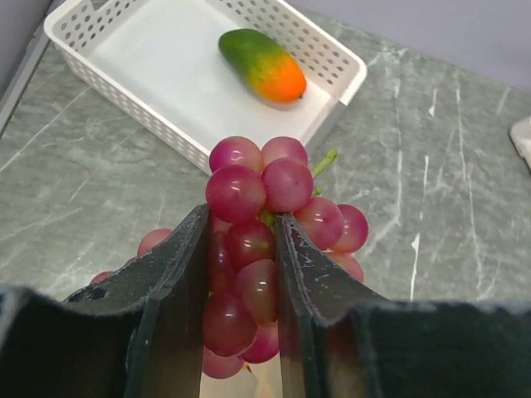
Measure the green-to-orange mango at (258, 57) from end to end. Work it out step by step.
True size ≈ 11.3 cm
Edge pixels: (233, 30), (296, 99)
Apparent size = √((296 − 233)² + (99 − 30)²) = 93 px
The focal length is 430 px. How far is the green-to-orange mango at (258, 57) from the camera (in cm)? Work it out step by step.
Distance = focal length × true size ÷ apparent size = 430 × 11.3 ÷ 93 = 52.2 cm
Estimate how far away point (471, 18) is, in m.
0.556
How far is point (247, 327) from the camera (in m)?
0.122
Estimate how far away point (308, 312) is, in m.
0.063
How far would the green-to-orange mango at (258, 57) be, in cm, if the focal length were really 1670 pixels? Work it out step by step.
Distance = focal length × true size ÷ apparent size = 1670 × 11.3 ÷ 93 = 202.9 cm
